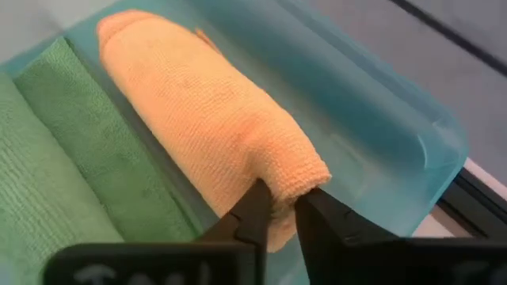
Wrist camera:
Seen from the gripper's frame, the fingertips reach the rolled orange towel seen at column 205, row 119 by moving three centimetres left, two centimetres up and two centimetres forward.
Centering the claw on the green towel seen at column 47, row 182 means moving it ten centimetres left and zero centimetres up.
